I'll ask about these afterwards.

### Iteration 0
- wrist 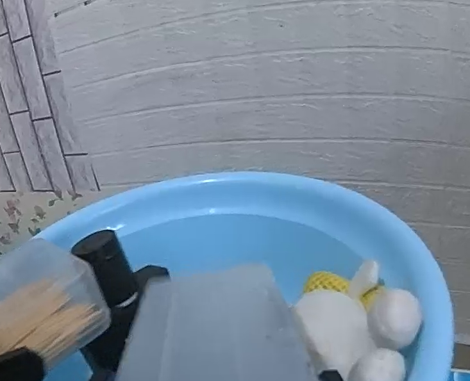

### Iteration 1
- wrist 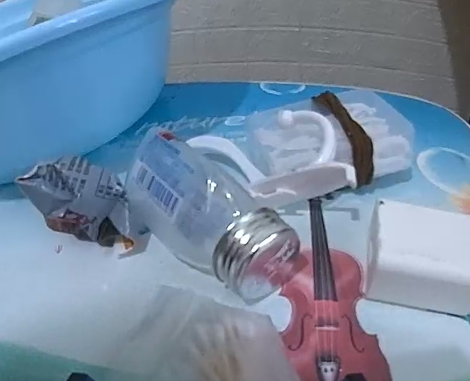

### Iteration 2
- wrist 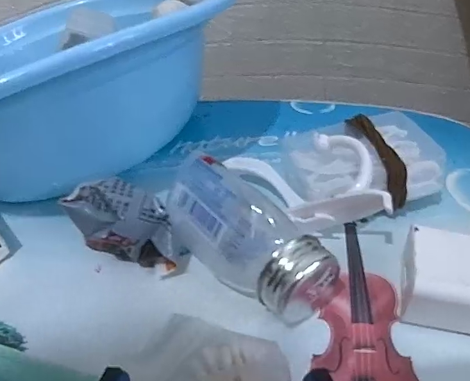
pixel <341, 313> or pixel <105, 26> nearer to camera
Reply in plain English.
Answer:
Pixel <341, 313> is nearer.
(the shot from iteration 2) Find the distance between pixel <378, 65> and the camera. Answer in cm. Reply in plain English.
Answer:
About 71.8 centimetres.
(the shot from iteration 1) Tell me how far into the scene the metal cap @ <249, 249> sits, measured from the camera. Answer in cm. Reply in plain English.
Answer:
Its depth is about 13.0 centimetres.
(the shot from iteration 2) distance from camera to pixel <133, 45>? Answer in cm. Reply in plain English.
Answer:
It's 15.8 centimetres away.
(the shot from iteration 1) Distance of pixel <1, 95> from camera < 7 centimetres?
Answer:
no
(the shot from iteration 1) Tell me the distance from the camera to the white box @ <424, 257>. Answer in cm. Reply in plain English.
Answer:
Maybe 12.8 centimetres.
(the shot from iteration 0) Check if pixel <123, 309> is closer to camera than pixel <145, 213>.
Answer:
yes
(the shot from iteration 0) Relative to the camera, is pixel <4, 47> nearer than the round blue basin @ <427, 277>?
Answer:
no
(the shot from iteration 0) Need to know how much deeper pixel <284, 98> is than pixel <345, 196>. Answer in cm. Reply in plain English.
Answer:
40.0 centimetres, approximately.
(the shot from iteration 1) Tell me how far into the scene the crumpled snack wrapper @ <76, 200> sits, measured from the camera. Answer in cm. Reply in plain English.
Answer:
The camera is 15.1 centimetres from the crumpled snack wrapper @ <76, 200>.
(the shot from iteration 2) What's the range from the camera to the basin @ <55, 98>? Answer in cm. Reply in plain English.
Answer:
About 16.4 centimetres from the camera.
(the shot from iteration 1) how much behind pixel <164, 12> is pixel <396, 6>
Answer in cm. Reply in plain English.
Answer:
Depth difference is 43.1 centimetres.
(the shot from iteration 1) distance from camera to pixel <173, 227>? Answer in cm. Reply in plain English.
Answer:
15.1 centimetres.
